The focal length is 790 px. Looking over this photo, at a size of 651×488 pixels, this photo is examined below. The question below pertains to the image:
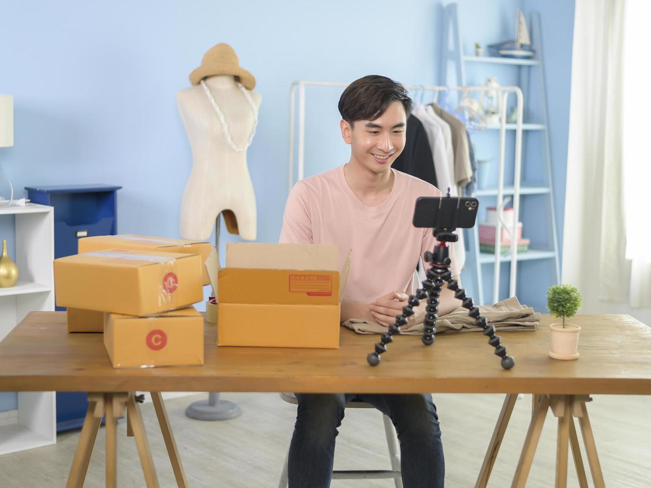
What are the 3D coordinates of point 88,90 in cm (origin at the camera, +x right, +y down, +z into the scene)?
(-100, -65, 336)

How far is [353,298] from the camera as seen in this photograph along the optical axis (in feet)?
7.13

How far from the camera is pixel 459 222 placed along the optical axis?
1641 millimetres

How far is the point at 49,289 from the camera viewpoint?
309cm

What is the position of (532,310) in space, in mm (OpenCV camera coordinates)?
(518, 167, 1963)

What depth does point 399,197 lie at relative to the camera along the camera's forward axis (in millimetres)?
2200

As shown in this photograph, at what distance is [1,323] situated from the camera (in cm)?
322

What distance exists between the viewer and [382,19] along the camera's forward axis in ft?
13.7

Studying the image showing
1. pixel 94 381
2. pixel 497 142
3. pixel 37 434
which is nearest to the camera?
pixel 94 381

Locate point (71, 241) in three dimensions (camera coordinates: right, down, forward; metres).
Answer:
(-1.04, -0.01, 3.25)

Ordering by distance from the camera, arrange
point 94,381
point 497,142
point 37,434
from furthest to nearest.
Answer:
point 497,142 → point 37,434 → point 94,381

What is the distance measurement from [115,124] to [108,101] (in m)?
0.10

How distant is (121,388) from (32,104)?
2068 millimetres

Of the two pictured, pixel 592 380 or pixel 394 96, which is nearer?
pixel 592 380

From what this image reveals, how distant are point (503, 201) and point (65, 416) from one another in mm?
2747

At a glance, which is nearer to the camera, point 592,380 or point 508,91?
point 592,380

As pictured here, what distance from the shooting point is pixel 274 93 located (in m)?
3.84

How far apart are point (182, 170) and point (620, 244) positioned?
240 cm

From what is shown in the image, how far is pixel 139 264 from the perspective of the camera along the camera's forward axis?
156 centimetres

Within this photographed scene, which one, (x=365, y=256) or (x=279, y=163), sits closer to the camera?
(x=365, y=256)

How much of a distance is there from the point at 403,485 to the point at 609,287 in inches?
110

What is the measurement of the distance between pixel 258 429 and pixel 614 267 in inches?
88.8

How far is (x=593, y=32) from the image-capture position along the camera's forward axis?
4356mm
